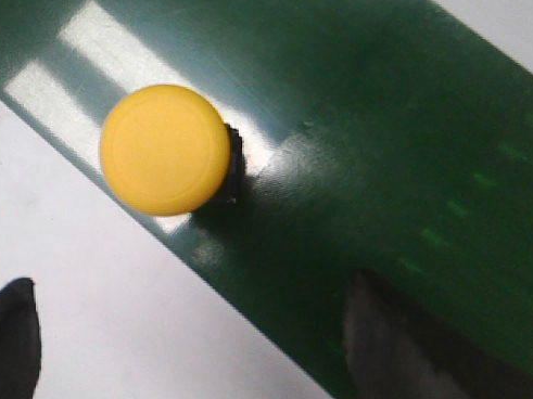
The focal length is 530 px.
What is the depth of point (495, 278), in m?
0.208
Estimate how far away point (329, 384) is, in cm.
21.4
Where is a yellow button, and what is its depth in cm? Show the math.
Location: (164, 139)
Edge pixels: (100, 150), (230, 150)
Size in the image = 230 - 100 = 130 px
Physical size ≈ 3.2 cm
Distance = focal length * physical size / size in the image = 530 * 3.2 / 130 = 13.0 cm
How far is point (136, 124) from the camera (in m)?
0.127
